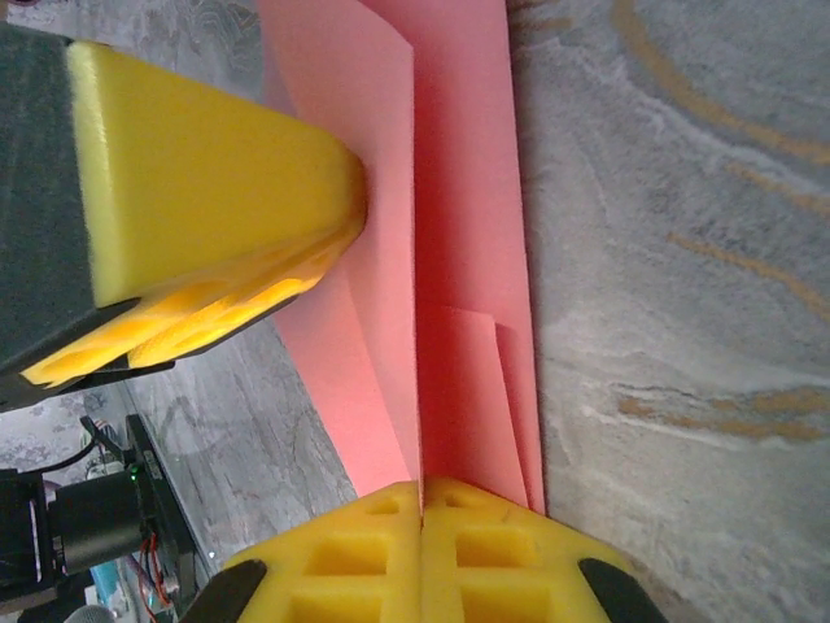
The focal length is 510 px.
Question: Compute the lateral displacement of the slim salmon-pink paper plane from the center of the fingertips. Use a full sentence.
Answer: Compared with the fingertips, the slim salmon-pink paper plane sits off to the side by 0.2 cm left.

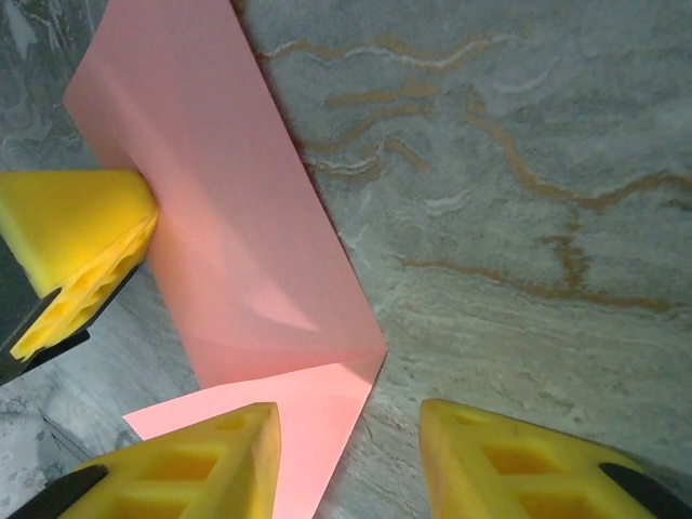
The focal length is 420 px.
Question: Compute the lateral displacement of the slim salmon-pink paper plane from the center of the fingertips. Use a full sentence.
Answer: Compared with the fingertips, the slim salmon-pink paper plane sits off to the side by 4.7 cm left.

